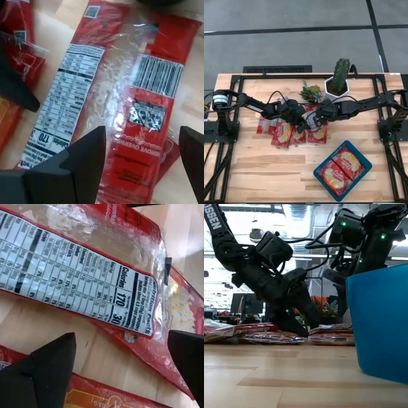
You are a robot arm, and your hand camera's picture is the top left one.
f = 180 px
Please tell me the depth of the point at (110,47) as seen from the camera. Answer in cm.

13.6

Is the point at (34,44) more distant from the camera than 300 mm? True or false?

false

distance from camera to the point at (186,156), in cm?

8.9

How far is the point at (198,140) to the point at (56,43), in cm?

15.0

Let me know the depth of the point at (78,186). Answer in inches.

2.5

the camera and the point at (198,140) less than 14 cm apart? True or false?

true

